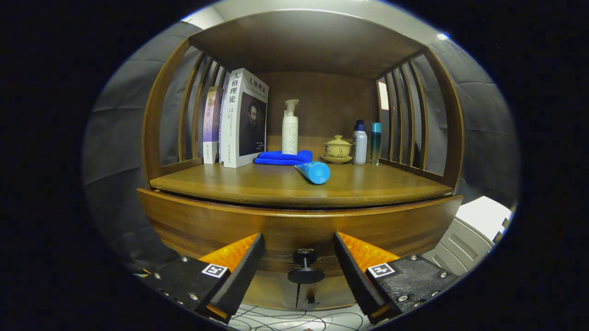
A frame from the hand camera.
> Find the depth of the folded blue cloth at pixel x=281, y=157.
About 356 mm.
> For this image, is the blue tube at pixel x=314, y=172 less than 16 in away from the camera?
Yep
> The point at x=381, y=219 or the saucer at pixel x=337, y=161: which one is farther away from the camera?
That would be the saucer at pixel x=337, y=161.
